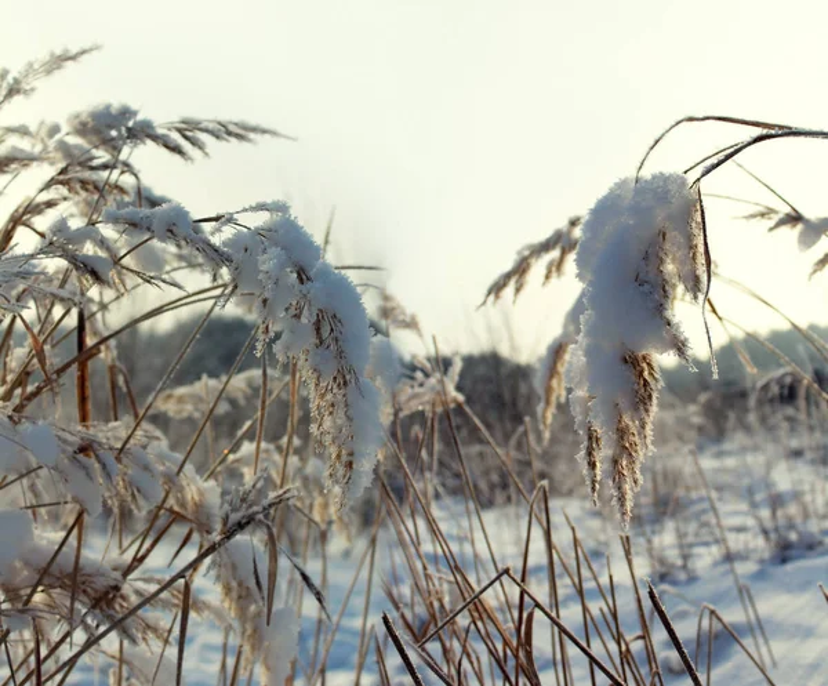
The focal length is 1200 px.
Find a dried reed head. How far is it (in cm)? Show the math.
Position in the image: (533, 256)
Edges: (482, 304), (581, 220)
Size in pixels = √((581 - 482)² + (304 - 220)²) = 130 px
Physical size ≈ 11.0 cm
Depth = focal length · physical size / size in pixels = 1200 · 11.0 / 130 = 101.5 cm
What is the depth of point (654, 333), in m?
0.571
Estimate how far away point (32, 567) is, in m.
0.830
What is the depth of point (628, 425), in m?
0.581
